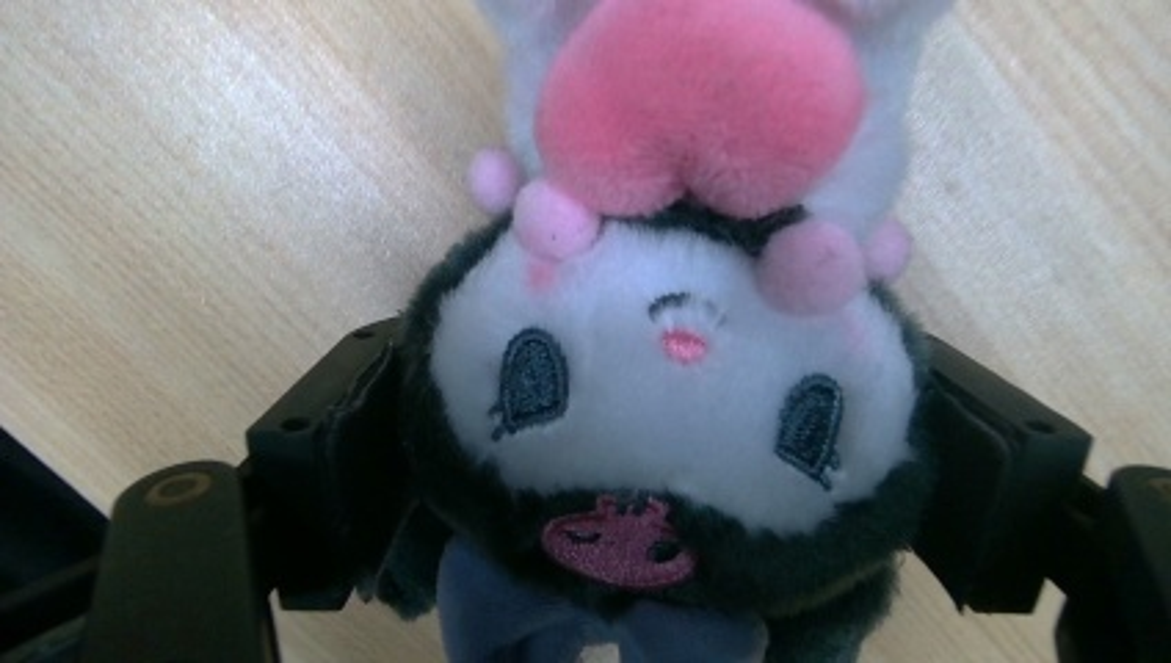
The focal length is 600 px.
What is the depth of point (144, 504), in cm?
6.2
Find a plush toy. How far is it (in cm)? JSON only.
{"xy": [661, 354], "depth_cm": 6.1}
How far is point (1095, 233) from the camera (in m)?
0.108
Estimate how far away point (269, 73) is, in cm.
10.6
